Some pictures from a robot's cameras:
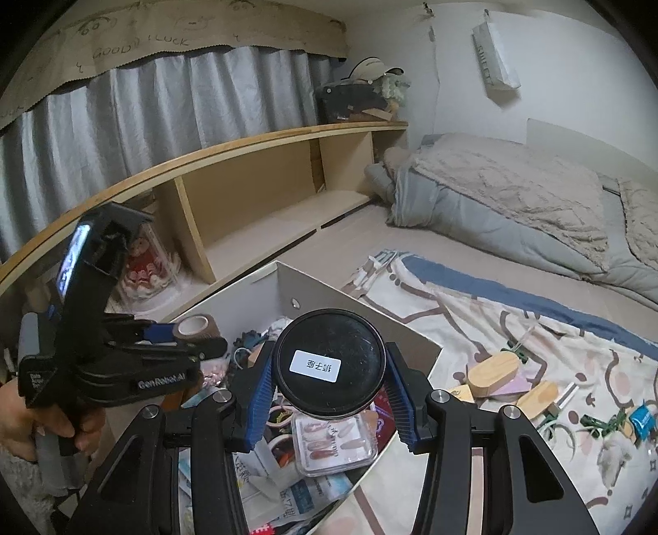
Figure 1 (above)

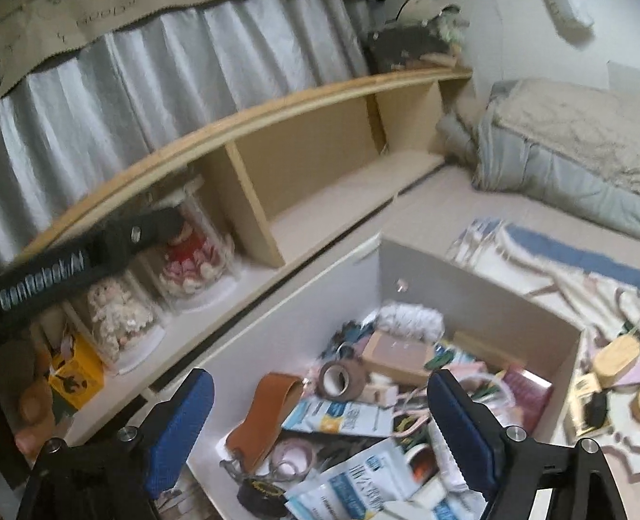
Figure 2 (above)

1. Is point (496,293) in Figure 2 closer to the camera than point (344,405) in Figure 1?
No
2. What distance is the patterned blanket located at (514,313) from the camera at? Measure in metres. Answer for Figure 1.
Approximately 0.363 m
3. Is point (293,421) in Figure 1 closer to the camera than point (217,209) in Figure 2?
Yes
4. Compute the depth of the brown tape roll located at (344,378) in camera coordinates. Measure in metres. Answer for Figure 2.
Approximately 0.280 m
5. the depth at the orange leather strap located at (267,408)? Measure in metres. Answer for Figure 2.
Approximately 0.257 m
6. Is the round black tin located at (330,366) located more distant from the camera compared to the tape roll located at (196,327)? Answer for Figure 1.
No
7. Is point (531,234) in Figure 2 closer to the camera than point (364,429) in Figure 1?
No
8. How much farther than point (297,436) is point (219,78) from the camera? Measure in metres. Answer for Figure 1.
Approximately 0.361 m
